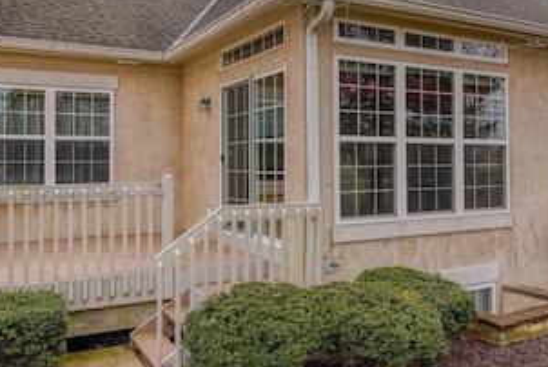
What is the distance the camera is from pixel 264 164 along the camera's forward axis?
22.4ft

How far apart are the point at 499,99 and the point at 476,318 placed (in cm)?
305

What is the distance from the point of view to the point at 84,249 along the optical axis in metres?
5.47

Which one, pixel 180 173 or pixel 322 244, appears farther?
pixel 180 173

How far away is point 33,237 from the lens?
8.13 m

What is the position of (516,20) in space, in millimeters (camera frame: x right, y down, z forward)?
(2969, -1997, 6792)

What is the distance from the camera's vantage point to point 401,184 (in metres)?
6.53

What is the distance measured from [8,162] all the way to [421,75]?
18.7 feet

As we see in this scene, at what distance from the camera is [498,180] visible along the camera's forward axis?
24.2 feet

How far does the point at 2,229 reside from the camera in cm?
782

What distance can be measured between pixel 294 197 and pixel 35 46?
14.0 ft

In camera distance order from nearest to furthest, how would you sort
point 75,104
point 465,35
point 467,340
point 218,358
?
point 218,358 → point 467,340 → point 465,35 → point 75,104

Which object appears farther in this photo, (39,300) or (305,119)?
(305,119)

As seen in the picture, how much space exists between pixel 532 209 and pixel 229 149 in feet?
13.5

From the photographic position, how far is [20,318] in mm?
4572

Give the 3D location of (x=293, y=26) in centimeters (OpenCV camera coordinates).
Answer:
(20, -168, 595)

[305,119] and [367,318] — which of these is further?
[305,119]

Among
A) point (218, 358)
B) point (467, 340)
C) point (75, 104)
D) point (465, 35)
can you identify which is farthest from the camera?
point (75, 104)

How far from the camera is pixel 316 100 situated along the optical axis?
19.1ft

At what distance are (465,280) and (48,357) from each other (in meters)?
4.75

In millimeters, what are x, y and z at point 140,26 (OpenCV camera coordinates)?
(-2142, -2536, 8965)

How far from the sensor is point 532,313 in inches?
238

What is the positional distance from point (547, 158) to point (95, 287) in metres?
6.01
